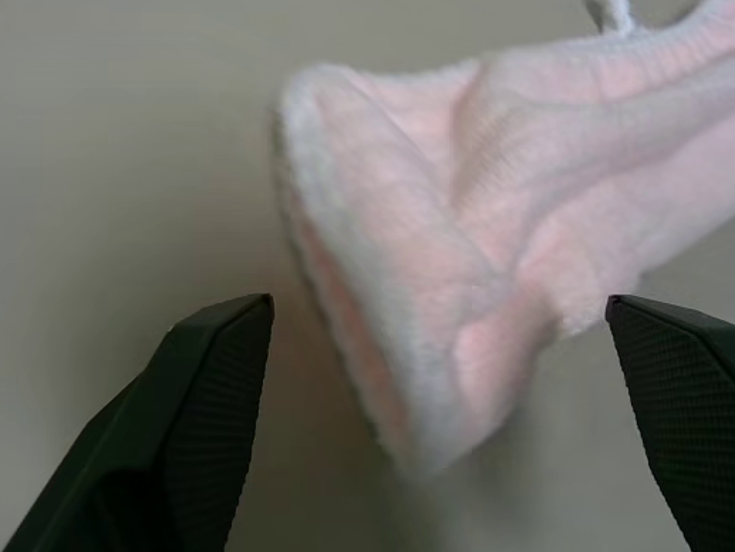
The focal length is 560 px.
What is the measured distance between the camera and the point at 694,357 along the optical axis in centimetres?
7.6

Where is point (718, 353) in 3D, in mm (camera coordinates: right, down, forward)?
(46, 10, 72)

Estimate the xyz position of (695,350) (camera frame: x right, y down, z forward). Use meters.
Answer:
(0.045, 0.010, 0.075)

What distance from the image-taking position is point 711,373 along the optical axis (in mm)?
72

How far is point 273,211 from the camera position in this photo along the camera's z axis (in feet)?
0.493

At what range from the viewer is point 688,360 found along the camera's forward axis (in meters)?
0.077

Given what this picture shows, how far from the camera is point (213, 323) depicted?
8.0 centimetres

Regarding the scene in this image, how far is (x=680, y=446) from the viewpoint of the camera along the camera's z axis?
0.079 meters

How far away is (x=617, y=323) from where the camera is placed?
0.101 metres

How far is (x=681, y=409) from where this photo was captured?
79mm

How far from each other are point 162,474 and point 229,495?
2.1 cm

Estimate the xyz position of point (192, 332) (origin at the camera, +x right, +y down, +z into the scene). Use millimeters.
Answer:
(-24, 8, 77)

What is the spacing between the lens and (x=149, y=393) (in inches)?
2.63
